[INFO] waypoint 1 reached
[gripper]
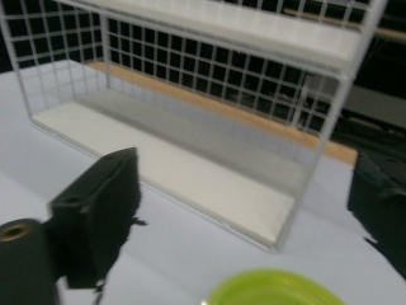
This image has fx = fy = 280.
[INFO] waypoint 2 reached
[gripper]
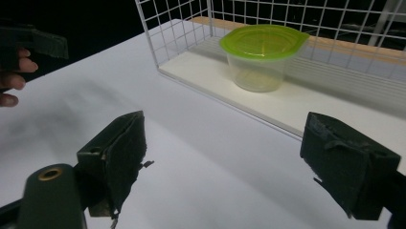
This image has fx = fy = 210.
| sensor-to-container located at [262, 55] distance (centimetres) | 24.6 |
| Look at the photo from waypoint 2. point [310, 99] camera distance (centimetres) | 26.7 |
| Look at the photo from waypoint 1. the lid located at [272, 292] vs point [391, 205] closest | point [391, 205] |
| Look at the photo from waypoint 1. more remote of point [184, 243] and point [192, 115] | point [192, 115] |
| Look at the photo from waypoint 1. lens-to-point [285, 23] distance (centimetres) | 26.3 |
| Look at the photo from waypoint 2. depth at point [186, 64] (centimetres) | 37.6 |
